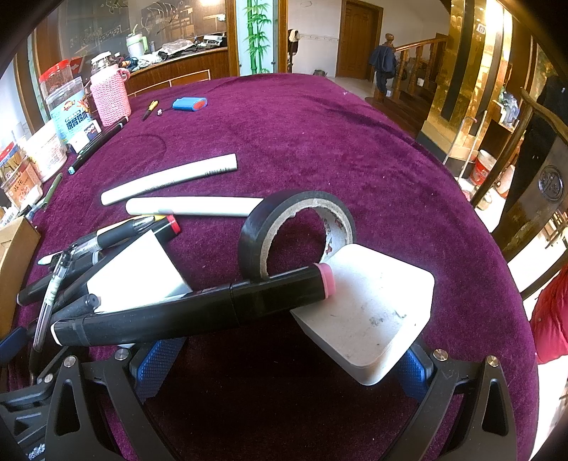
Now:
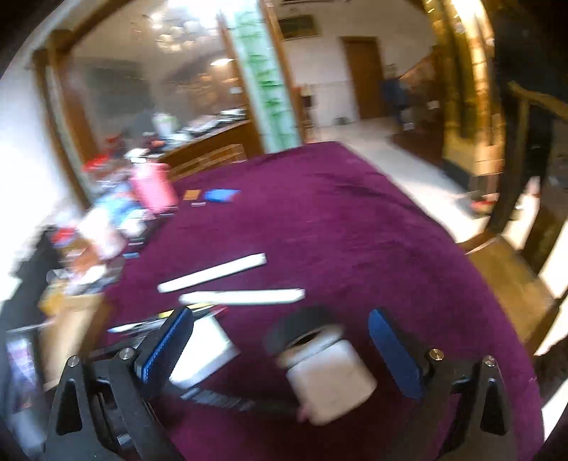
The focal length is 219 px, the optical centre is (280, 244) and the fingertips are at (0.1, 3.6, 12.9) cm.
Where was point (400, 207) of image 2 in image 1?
[406, 144]
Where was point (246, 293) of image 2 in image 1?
[211, 199]
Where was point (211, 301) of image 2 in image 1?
[161, 211]
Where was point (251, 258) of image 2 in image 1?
[218, 160]
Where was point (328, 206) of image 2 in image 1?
[320, 124]
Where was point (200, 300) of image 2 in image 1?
[147, 210]
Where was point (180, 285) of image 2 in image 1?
[123, 194]
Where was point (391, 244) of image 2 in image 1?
[401, 175]
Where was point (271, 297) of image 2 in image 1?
[245, 208]
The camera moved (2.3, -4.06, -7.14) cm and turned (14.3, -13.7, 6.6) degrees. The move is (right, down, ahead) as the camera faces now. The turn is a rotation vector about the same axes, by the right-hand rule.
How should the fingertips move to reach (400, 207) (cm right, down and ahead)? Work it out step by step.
Same point in image 1: (406, 144)
Lens distortion: too large to triangulate
Depth by eye ≈ 27.8 cm
Right of the camera ≈ 17.3 cm
Down from the camera ≈ -5.2 cm
Offset = (right, down, depth) - fingertips = (17.3, -5.2, 27.8) - (0.1, 3.6, 12.9) = (17.2, -8.8, 14.9) cm
Is that point where the fingertips would close? no
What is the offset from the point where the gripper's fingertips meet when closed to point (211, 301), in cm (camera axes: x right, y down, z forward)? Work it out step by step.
Same point in image 1: (161, 211)
Lens distortion: too large to triangulate
Depth by eye ≈ 21.7 cm
Right of the camera ≈ -7.4 cm
Down from the camera ≈ 6.0 cm
Offset = (right, down, depth) - fingertips = (-7.4, 6.0, 21.7) - (0.1, 3.6, 12.9) = (-7.5, 2.4, 8.8) cm
Is that point where the fingertips would close? no
